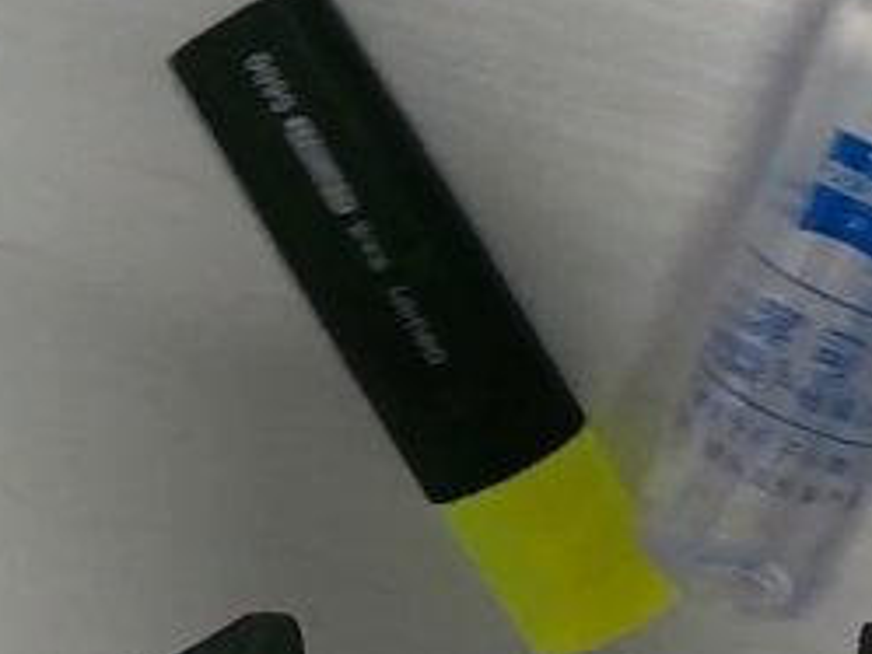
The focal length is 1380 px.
How long is the yellow highlighter @ (355, 204) at its longest point, in mm? Leave out the unit.
105

Does the width of the yellow highlighter @ (355, 204) exceed 59 mm?
nope

I want to know how far the yellow highlighter @ (355, 204) is from the camera. I need it in mm. Leave out the unit.
187

